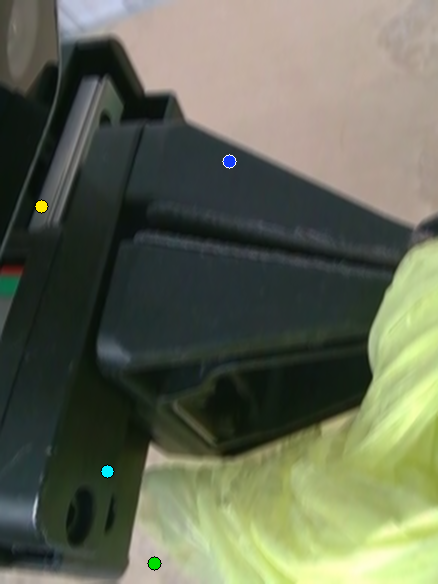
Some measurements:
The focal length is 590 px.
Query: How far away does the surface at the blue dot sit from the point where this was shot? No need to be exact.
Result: 103 millimetres
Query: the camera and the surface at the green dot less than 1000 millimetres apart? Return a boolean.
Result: true
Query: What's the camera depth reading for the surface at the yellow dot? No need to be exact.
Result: 106 millimetres
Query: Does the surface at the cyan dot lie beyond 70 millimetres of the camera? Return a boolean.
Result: true
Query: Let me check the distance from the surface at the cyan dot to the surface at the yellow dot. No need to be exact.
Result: 47 millimetres
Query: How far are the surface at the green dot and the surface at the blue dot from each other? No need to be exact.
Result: 377 millimetres
